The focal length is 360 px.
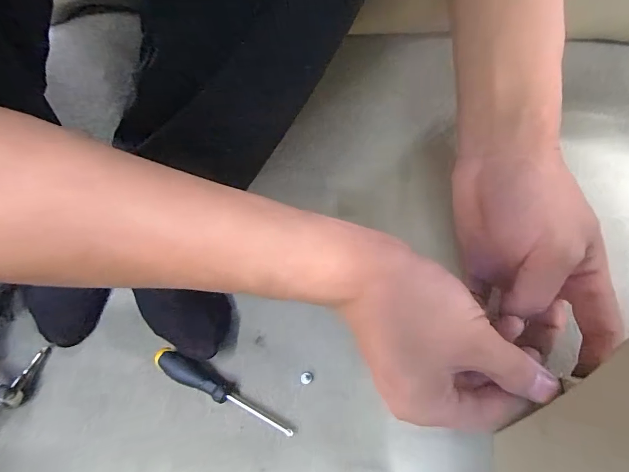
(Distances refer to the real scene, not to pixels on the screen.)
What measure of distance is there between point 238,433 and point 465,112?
340mm

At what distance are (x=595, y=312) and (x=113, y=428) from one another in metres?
0.413

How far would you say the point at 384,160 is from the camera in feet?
1.487

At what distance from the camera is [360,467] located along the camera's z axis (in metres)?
0.311

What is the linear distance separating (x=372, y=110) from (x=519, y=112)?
0.709ft

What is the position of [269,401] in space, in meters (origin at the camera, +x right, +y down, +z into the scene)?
(-0.045, 0.168, 0.356)

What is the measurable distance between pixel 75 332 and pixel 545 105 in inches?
18.84

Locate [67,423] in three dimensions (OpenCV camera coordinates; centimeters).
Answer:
(-23.6, 18.1, 35.2)

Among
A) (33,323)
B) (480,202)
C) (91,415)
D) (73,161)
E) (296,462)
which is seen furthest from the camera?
(33,323)

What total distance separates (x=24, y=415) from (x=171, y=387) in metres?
0.134

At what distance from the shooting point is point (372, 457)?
0.316 metres

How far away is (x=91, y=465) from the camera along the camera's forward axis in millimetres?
329

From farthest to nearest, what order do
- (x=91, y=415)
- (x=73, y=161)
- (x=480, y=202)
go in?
(x=91, y=415)
(x=480, y=202)
(x=73, y=161)

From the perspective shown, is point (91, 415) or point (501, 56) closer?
point (501, 56)

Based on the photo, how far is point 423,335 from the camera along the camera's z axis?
16.2cm

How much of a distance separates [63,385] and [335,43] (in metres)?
0.422

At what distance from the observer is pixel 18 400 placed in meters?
0.359

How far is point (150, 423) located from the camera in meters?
0.353

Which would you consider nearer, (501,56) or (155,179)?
(155,179)

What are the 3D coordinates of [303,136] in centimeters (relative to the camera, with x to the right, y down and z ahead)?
(-1.1, -12.0, 44.2)

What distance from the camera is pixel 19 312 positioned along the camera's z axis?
16.87 inches

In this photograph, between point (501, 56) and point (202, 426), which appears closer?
point (501, 56)

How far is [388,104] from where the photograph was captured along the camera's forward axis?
384mm
